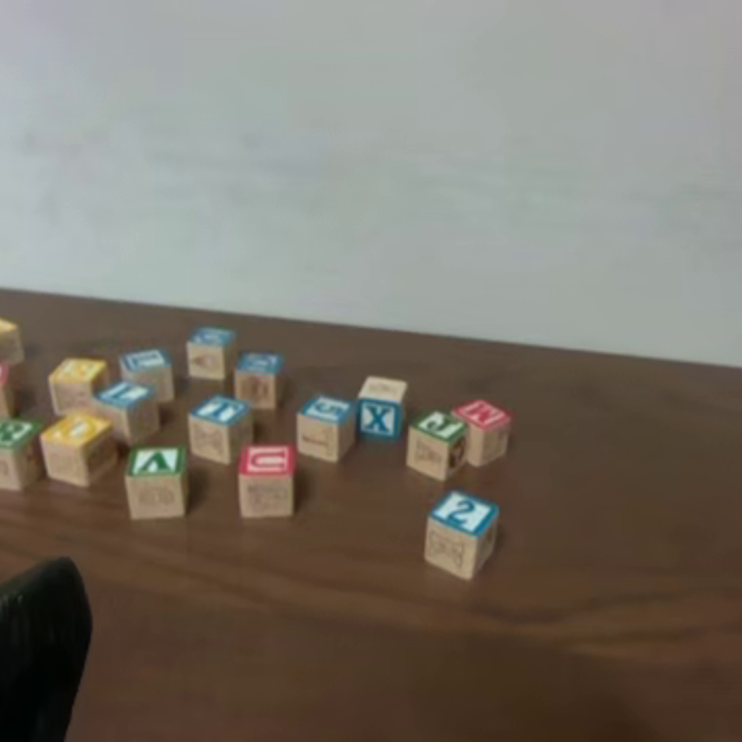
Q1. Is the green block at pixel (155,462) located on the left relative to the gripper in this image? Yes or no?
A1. yes

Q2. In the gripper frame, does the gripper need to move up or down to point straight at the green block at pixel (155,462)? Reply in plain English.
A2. For pointing at the green block at pixel (155,462), the required vertical shift in the gripper's frame is down.

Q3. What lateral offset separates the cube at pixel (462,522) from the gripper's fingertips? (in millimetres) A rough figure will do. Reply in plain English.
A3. I need to move sideways to line up with the cube at pixel (462,522), and the move is 25 millimeters to the right.

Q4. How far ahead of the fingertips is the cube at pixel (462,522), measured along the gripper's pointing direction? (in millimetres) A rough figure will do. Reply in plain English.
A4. Moving straight along its axis, the tool tip reaches the level of the cube at pixel (462,522) after 214 millimeters.

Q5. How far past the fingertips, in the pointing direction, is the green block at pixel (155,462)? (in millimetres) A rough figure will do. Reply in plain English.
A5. The along-axis distance from the fingertips to the green block at pixel (155,462) works out to 249 millimeters.

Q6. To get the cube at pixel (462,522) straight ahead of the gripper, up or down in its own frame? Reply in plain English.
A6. To aim directly at the cube at pixel (462,522), the end effector must shift, in its own frame, down.

